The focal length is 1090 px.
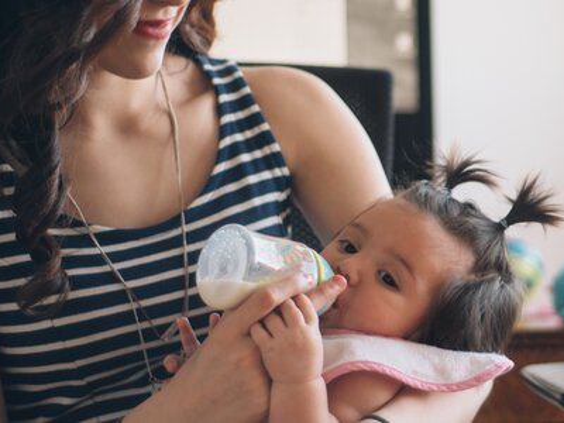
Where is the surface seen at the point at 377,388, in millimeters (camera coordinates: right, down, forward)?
(101, 188, 1154)

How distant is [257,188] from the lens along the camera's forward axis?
138 centimetres

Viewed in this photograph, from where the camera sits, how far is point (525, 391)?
1798mm

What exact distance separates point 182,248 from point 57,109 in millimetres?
222

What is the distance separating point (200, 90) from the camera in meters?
1.47

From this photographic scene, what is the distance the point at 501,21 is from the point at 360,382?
1894 millimetres

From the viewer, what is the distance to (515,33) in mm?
2856

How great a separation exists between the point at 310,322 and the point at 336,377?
120mm

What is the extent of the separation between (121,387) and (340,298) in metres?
0.31

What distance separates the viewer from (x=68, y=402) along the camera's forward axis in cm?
130

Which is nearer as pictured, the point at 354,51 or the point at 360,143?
the point at 360,143

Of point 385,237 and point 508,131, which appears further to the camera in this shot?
point 508,131

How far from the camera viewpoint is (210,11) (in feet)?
4.89

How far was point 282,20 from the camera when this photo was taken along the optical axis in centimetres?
228

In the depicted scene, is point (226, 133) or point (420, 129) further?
point (420, 129)

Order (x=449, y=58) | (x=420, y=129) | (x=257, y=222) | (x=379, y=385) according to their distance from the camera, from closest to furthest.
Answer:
(x=379, y=385) < (x=257, y=222) < (x=420, y=129) < (x=449, y=58)

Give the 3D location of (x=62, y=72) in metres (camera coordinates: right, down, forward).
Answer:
(-0.24, -0.15, 1.21)

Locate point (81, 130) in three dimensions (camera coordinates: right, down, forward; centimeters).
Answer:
(-25, -10, 137)

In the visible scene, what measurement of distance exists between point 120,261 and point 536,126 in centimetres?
183

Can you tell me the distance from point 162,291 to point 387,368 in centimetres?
32

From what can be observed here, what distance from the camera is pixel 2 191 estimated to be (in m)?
1.26

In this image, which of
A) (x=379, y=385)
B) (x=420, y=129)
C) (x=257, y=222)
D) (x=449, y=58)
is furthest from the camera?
(x=449, y=58)

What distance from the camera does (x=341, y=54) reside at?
223 cm
